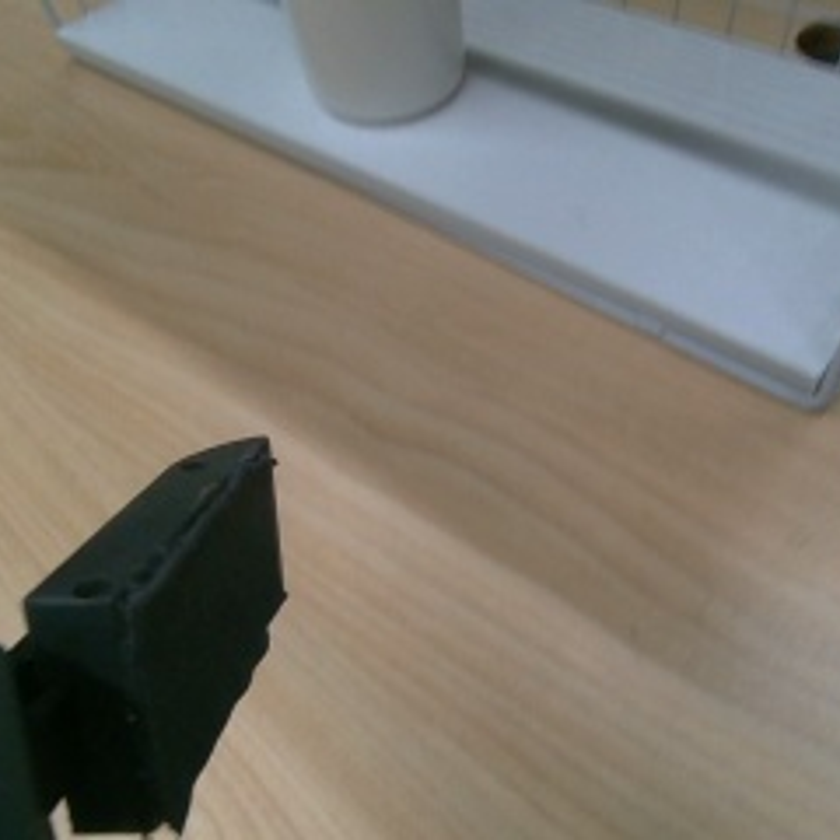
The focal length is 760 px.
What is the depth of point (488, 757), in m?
0.181
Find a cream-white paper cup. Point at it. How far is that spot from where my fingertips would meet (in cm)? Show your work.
Where the fingertips would meet: at (563, 463), depth ~ 11.2 cm
Cream-white paper cup: at (376, 43), depth ~ 27.4 cm
Forward = object depth - fingertip depth = 27.4 - 11.2 = 16.2 cm
Right of the fingertips ~ -5.4 cm
Down from the fingertips ~ -14.2 cm
Distance = sqrt(forward**2 + right**2 + down**2) = sqrt(16.2**2 + (-5.4)**2 + (-14.2)**2) = 22.2 cm
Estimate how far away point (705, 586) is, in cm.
20.2
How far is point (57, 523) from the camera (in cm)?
22.5
